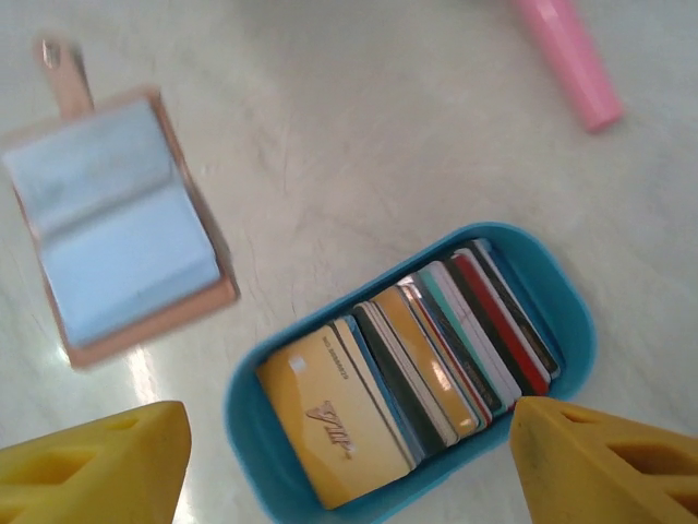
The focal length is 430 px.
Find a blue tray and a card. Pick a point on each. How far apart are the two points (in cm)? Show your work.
Blue tray: pixel (265, 453), depth ≈ 22.7 cm
Card: pixel (343, 441), depth ≈ 22.6 cm
Difference in the image plane ≈ 4.2 cm
Depth difference = 22.7 - 22.6 = 0.1 cm
Distance = √(difference in the image plane² + depth difference²) = √(4.2² + 0.1²) = 4.2 cm
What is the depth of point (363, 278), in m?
0.27
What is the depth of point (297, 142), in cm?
28.5
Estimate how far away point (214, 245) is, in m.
0.27
